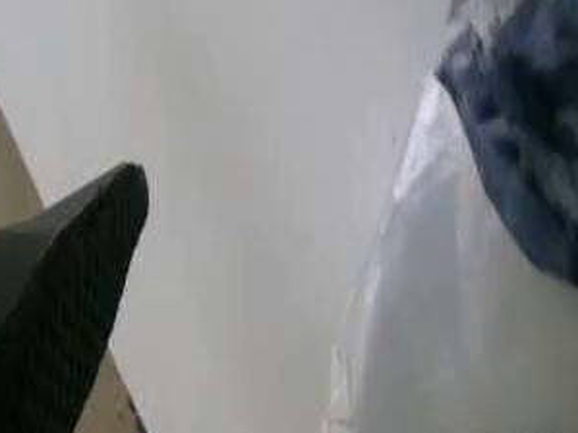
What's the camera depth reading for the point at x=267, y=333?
0.453 metres

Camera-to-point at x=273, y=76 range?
0.336 metres

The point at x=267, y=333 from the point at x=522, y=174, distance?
0.305 metres

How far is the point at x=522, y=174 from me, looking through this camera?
0.166 metres

